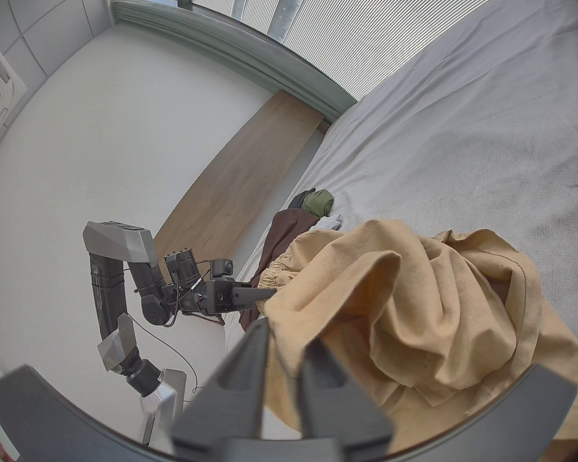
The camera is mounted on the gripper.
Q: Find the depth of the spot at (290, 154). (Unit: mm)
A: 1107 mm
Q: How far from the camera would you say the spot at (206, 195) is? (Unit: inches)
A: 36.5 in
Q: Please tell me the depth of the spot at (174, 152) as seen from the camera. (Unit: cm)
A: 92.0 cm
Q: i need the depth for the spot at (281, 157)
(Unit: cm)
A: 108.7 cm
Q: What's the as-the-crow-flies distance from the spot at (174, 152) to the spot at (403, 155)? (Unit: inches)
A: 44.6 in
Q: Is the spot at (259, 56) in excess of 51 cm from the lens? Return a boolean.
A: true
